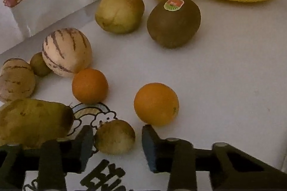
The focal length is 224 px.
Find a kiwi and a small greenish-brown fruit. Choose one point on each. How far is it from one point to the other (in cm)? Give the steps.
Kiwi: pixel (173, 21), depth: about 21.1 cm
Small greenish-brown fruit: pixel (114, 136), depth: about 14.7 cm
Offset in the image plane: about 11.1 cm
Depth offset = 21.1 - 14.7 = 6.4 cm
Distance = sqrt(offset in the image plane^2 + depth offset^2) = sqrt(11.1^2 + 6.4^2) = 12.8 cm
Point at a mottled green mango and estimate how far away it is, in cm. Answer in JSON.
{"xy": [30, 123], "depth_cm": 14.8}
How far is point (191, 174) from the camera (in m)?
0.07
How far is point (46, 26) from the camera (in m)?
0.27
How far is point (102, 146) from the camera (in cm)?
15.3
